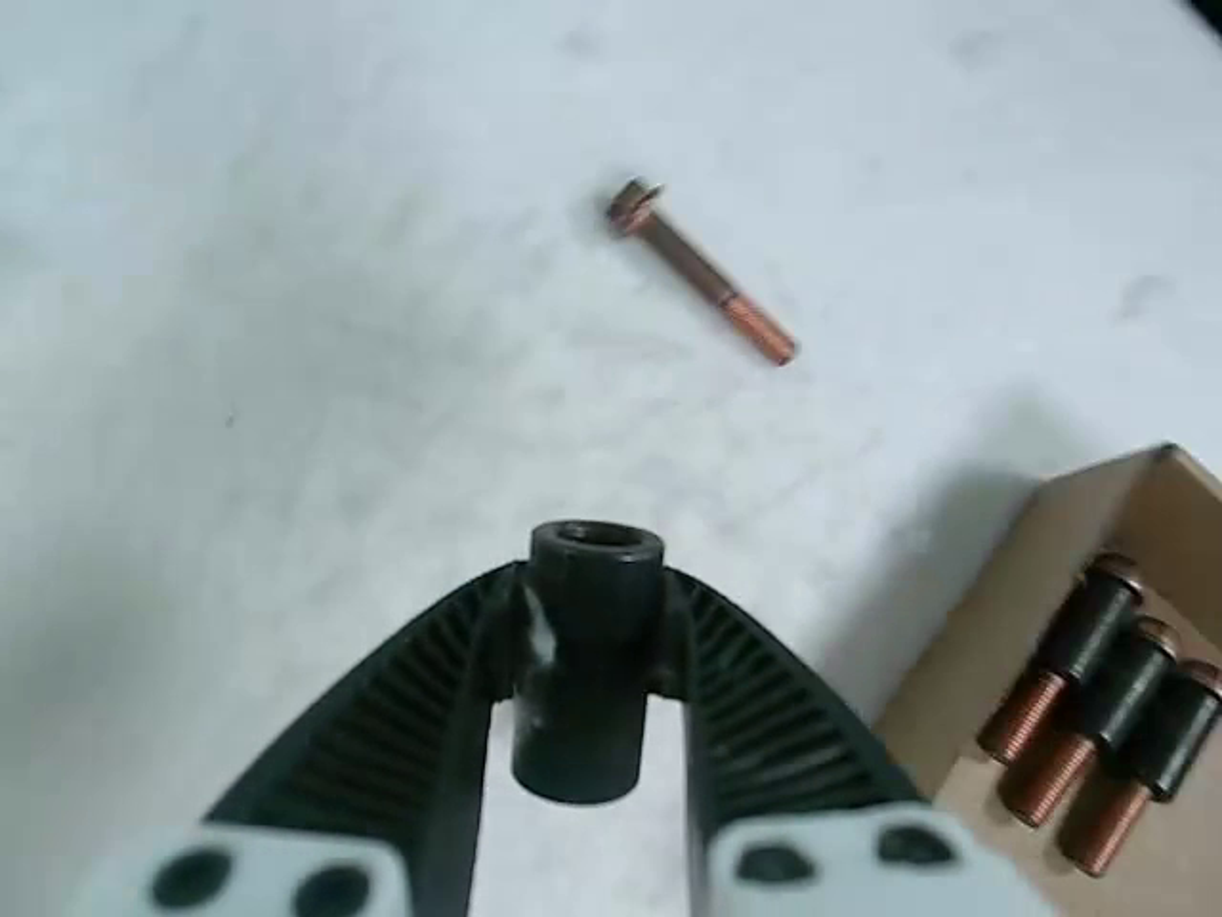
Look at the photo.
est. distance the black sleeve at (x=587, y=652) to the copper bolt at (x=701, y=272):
15.6 centimeters.
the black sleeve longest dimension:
4.2 centimeters.
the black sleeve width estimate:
1.9 centimeters.
